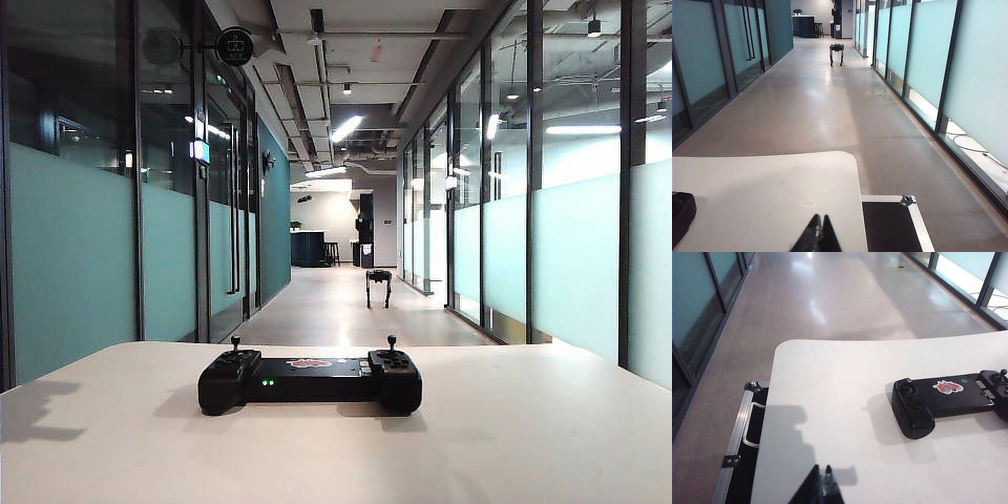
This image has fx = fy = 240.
How far off is the remote control at (945, 401) from the hand's fingertips? Tell me briefly. Answer: 35.0 centimeters, roughly.
